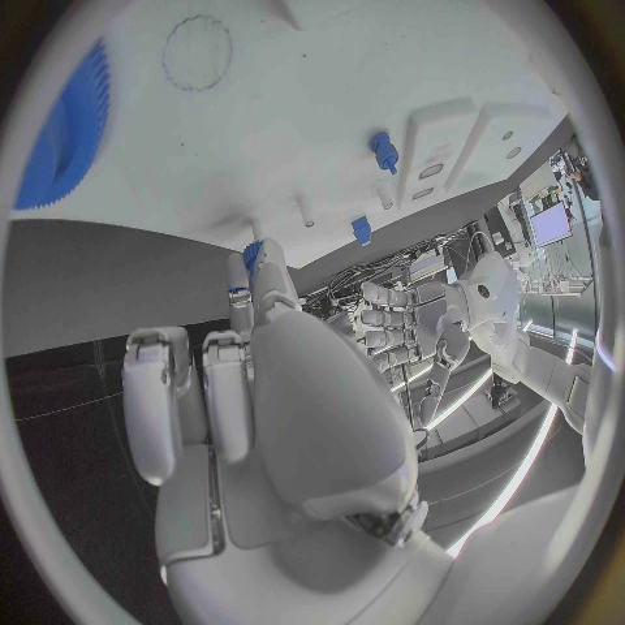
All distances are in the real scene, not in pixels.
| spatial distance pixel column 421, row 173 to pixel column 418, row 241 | 40.5 cm |
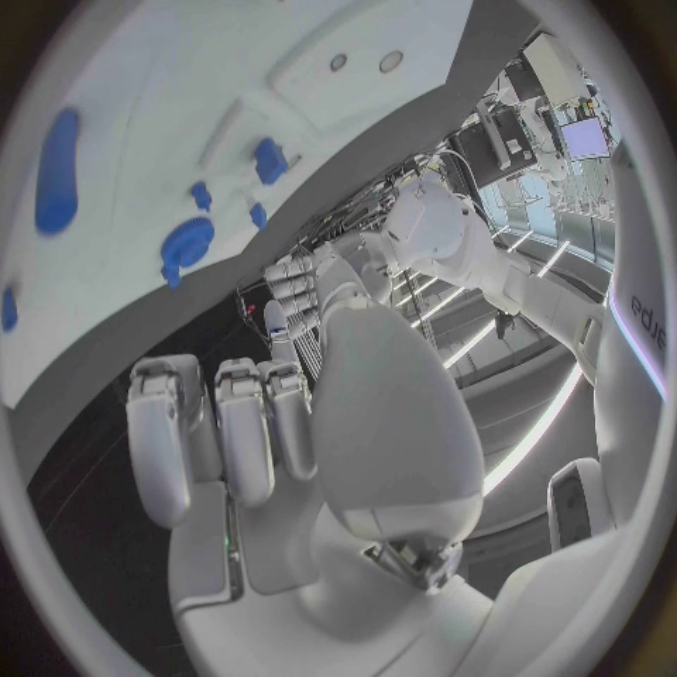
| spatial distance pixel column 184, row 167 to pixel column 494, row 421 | 348.0 cm |
